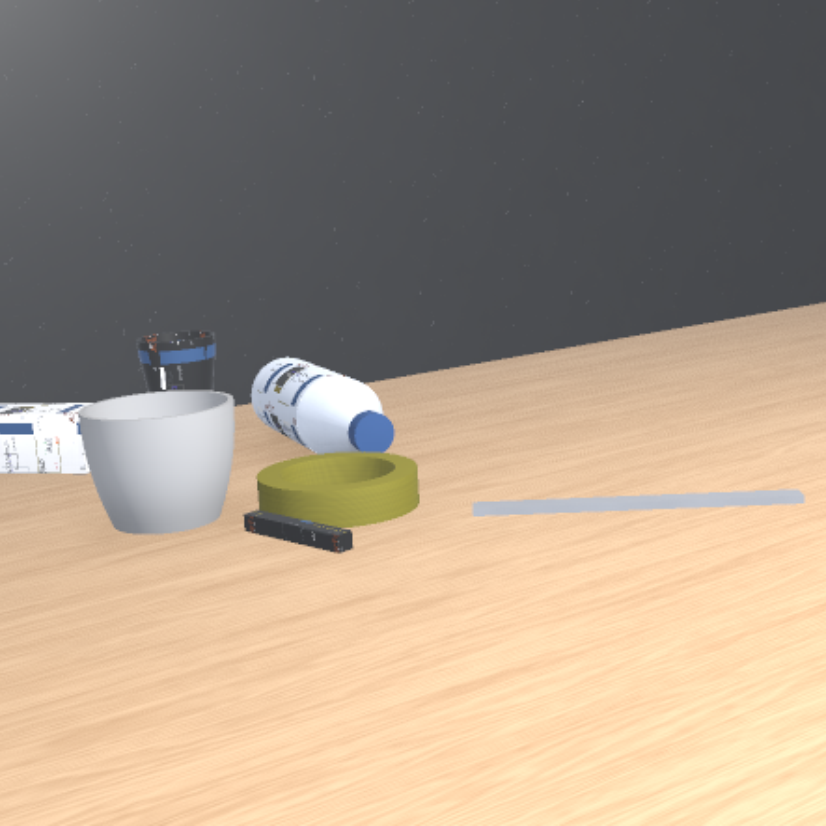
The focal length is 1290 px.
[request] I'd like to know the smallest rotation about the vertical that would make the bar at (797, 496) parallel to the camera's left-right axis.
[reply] ~3 degrees
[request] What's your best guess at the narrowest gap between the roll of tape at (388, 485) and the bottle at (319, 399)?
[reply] ~1.4 cm
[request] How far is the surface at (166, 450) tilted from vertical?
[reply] ~6 degrees
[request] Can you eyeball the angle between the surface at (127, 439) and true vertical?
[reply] ~3 degrees
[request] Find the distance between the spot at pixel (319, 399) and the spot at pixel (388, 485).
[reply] ~16.2 cm
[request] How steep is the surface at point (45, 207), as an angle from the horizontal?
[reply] ~90 degrees
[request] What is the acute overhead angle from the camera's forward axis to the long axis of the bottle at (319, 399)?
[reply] ~23 degrees
